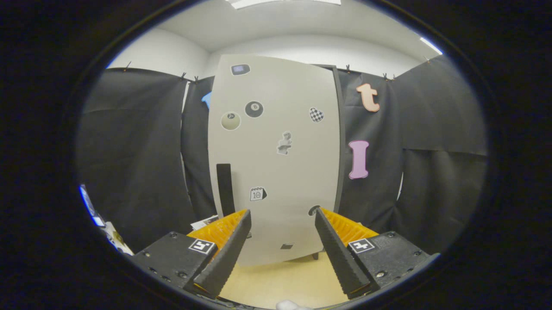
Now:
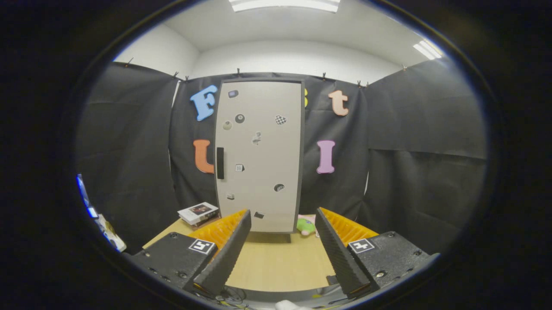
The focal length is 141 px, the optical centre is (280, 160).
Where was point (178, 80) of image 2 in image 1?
[187, 81]
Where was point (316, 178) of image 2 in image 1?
[348, 184]
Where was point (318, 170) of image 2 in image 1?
[350, 175]
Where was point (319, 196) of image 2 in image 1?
[351, 203]
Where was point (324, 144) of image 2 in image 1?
[357, 145]
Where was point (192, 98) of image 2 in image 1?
[204, 99]
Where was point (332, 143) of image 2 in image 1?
[365, 143]
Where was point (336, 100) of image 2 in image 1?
[365, 94]
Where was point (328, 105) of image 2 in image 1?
[358, 100]
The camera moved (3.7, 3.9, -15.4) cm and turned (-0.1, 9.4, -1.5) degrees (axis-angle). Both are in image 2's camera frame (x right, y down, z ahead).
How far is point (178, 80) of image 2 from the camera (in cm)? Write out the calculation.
Match in image 1: (187, 81)
Lens distortion: too large to triangulate
Estimated depth ≈ 93.4 cm
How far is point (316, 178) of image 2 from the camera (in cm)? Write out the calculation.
Match in image 1: (348, 184)
Lens distortion: too large to triangulate
Estimated depth ≈ 122.6 cm
